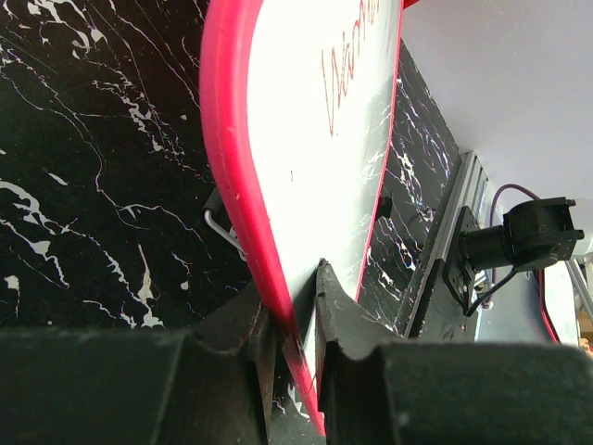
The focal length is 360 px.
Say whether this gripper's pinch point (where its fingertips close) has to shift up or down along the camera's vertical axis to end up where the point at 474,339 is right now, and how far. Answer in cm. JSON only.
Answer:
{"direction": "down", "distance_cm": 14.8}

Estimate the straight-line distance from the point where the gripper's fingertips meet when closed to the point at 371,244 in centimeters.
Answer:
26.9

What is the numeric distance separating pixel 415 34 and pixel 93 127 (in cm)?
66.4

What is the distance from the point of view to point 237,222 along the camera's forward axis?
7.0 cm

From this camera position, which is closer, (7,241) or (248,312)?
(248,312)

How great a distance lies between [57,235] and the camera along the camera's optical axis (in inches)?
7.58

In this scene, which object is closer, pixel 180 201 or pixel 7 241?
pixel 7 241

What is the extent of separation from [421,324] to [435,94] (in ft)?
1.68

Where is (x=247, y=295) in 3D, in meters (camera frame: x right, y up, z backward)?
(-0.015, -0.021, -0.107)

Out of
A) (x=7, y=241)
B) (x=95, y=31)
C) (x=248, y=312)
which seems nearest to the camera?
(x=248, y=312)

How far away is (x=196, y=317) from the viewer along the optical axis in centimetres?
23.6

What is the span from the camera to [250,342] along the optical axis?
2.90 inches

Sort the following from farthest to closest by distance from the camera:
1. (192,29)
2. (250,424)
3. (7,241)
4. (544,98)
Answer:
(544,98) → (192,29) → (7,241) → (250,424)

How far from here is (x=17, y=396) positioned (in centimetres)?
3.1

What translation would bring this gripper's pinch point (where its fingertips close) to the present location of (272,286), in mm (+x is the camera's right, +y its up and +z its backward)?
(-4, 4, 59)

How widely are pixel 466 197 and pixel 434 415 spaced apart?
0.71 metres

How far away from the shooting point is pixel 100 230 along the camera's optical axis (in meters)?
0.21

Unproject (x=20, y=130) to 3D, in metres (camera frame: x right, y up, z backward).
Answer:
(-0.150, 0.052, -0.193)

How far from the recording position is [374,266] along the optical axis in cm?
39.8

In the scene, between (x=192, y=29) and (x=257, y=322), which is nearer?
(x=257, y=322)

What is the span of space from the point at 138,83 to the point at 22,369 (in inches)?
10.27

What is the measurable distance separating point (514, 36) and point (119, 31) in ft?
2.17

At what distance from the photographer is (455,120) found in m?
0.75

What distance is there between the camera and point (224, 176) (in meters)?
0.06

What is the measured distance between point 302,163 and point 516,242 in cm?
49.8

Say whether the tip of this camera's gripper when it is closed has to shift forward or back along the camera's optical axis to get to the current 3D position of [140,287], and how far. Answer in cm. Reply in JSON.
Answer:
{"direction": "forward", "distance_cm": 6.7}

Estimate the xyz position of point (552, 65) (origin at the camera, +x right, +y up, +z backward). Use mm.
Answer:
(449, 283, -629)
